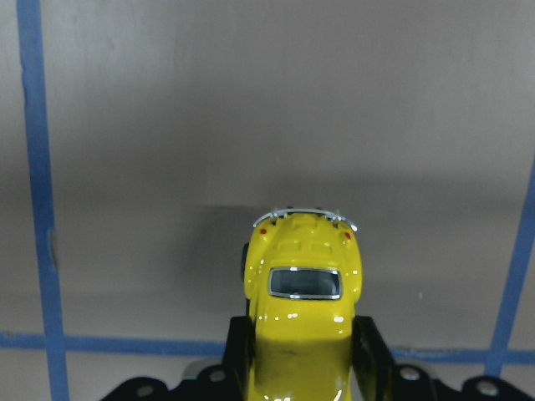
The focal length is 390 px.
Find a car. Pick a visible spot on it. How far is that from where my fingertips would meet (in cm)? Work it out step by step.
Where the fingertips would meet: at (299, 340), depth ≈ 16.0 cm
Car: at (302, 267), depth ≈ 14.0 cm
Forward = object depth - fingertip depth = 14.0 - 16.0 = -2.0 cm
Right of the fingertips ≈ -0.1 cm
Down from the fingertips ≈ -3.4 cm
Straight-line distance = √(forward² + right² + down²) = √((-2.0)² + (-0.1)² + (-3.4)²) = 3.9 cm
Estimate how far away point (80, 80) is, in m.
0.17
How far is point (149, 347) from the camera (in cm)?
21.0
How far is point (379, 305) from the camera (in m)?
0.21
